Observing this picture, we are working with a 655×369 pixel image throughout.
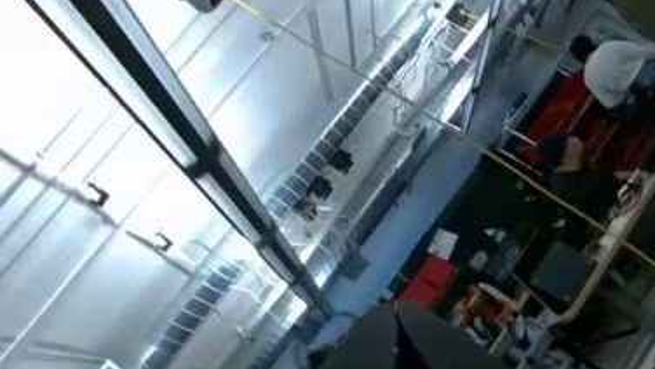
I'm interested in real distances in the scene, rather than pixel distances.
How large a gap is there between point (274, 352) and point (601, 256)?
3.163 meters

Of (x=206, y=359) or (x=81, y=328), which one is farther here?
(x=206, y=359)

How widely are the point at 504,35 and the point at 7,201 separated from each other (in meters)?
4.223

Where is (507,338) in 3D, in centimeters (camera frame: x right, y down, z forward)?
(75.5, 64.6, 230.0)

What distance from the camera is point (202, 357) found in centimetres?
444.1

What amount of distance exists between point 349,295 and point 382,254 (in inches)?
17.50

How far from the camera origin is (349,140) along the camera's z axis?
485.6 cm

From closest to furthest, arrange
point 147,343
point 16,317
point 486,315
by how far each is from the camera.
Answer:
1. point 486,315
2. point 16,317
3. point 147,343

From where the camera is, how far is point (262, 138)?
3.974 metres

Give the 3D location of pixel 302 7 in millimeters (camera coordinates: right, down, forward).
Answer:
(-153, -1075, 3546)

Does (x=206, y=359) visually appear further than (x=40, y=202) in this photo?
Yes

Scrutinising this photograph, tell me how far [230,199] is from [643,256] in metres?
1.857

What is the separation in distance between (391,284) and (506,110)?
1.821 m

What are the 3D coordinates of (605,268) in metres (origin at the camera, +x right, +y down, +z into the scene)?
(1.124, 0.342, 2.233)

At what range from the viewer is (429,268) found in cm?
255.1

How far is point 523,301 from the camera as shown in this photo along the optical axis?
8.125 feet

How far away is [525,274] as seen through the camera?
92.75 inches

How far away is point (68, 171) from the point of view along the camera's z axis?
9.325 feet

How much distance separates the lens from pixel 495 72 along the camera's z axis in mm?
5084

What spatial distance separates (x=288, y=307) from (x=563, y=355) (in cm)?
288.1

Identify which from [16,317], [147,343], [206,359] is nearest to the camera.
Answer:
[16,317]

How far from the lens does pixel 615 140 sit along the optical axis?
3.568 metres
